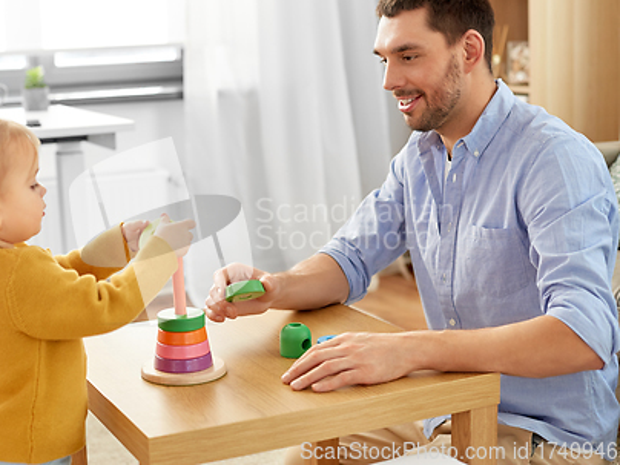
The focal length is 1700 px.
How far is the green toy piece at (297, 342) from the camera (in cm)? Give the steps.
Edges: (295, 322), (295, 359)
Actual span ≈ 5.3 cm
Span in the image = 359 - 322 = 37 px
Distance from the camera = focal length · actual span / span in the image = 1700 · 5.3 / 37 = 243.5 cm
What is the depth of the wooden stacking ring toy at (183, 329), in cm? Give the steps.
Edges: (179, 260), (225, 374)
Actual span ≈ 17.3 cm
Span in the image = √((225 - 179)² + (374 - 260)²) = 123 px
Distance from the camera = focal length · actual span / span in the image = 1700 · 17.3 / 123 = 239.1 cm
